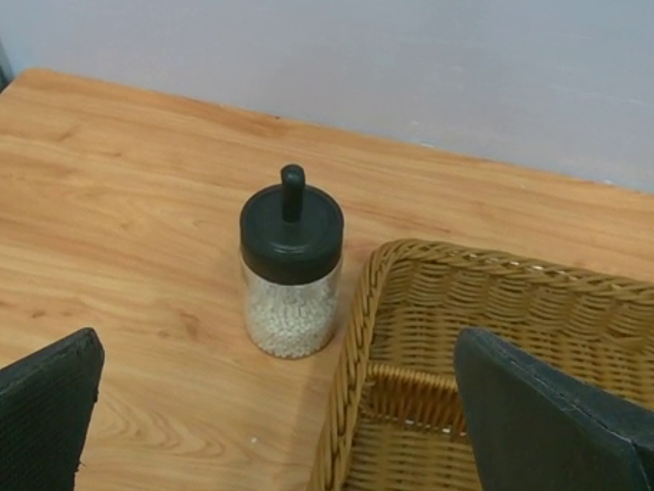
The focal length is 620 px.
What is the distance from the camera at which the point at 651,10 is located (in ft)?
1.442

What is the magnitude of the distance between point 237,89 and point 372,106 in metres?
0.128

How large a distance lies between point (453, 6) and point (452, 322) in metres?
0.234

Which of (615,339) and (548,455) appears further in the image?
(615,339)

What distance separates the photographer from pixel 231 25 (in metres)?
0.531

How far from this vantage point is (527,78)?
49.9cm

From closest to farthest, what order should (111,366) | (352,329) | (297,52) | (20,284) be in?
(352,329), (111,366), (20,284), (297,52)

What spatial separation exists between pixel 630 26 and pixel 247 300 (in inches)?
12.95

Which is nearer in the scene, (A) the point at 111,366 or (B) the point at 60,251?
(A) the point at 111,366

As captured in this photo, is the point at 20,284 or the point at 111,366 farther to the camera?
the point at 20,284

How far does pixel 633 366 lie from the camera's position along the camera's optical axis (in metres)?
0.429

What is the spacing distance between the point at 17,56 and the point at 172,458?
0.466 meters

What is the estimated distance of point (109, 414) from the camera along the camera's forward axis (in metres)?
0.393

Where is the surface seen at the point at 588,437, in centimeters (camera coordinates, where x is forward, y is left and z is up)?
(9.1, -3.7, -2.7)

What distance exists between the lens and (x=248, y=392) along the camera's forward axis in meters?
0.410

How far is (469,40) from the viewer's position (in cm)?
48.9

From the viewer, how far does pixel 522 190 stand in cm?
54.3

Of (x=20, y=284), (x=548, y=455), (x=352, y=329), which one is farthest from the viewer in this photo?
(x=20, y=284)

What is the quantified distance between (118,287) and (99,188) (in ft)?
0.359

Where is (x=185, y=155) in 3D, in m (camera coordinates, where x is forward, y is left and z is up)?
(0.550, 0.128, 0.080)

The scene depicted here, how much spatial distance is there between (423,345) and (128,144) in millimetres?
322

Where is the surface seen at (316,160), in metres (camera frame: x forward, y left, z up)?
(0.556, 0.011, 0.076)

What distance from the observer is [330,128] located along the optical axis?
0.584 meters
